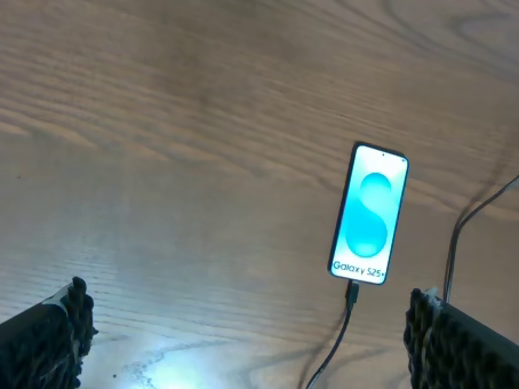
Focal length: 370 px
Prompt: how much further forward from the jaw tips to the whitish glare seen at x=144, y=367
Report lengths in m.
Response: 0.18 m.

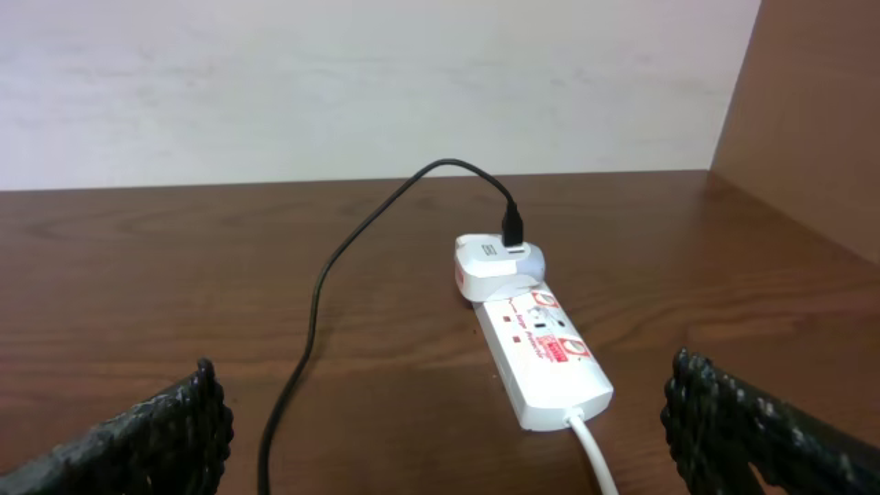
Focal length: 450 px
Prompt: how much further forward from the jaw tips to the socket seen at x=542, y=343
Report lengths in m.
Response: 0.18 m.

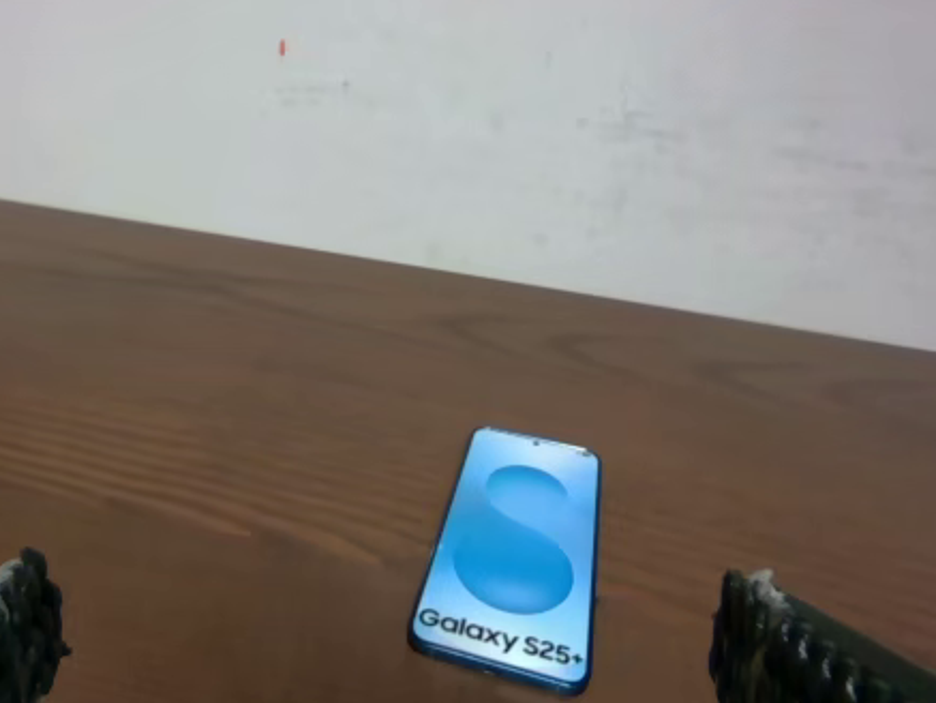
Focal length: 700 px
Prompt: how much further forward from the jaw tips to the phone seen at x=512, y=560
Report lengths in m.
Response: 0.18 m.

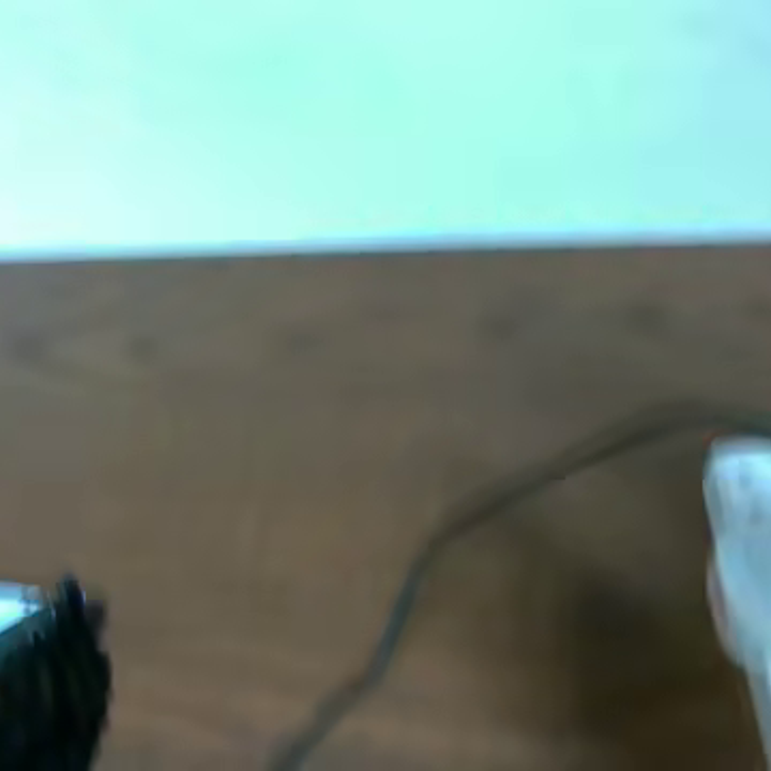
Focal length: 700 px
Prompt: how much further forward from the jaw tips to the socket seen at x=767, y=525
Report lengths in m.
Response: 0.17 m.

